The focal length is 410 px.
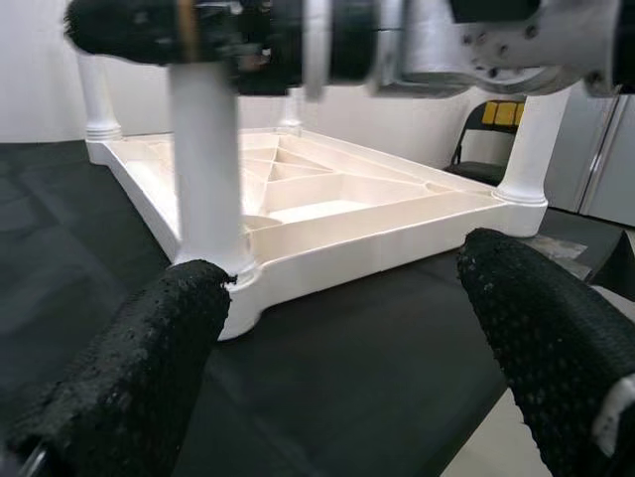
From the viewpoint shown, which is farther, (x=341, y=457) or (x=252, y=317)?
(x=252, y=317)

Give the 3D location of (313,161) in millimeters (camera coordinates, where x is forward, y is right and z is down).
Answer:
(590, -11, -112)

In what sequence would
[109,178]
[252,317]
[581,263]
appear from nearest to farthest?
[252,317]
[581,263]
[109,178]

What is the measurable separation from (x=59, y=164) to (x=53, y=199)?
0.174m

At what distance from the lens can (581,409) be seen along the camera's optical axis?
0.199ft

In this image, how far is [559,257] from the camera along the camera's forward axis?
1.238 feet

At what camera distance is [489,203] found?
398mm

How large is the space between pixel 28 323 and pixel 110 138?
0.410 metres

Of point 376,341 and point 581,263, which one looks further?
point 581,263

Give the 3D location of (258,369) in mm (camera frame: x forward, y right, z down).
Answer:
(197, -30, 64)

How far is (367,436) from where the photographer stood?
16.4 centimetres

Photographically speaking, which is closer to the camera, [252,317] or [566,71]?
[566,71]

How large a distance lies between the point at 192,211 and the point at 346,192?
0.962 ft

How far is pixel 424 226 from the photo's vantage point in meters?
0.307

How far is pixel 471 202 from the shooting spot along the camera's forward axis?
0.406 m

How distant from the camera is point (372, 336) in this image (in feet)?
0.756

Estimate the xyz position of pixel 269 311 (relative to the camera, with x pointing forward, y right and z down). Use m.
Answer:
(0.245, -0.031, 0.045)

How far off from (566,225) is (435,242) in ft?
0.843

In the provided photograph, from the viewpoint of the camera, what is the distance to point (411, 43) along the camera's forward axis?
0.174 meters

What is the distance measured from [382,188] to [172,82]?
31.4 cm

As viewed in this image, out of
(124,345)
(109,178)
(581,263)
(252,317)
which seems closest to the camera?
(124,345)

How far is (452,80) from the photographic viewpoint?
18.4cm

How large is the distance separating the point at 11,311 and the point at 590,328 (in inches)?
10.76
